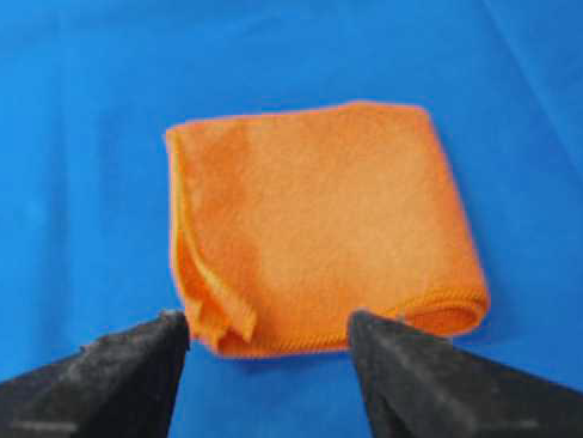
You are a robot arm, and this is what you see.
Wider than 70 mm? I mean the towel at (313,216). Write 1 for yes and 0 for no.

1

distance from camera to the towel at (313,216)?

15.3 in, roughly.

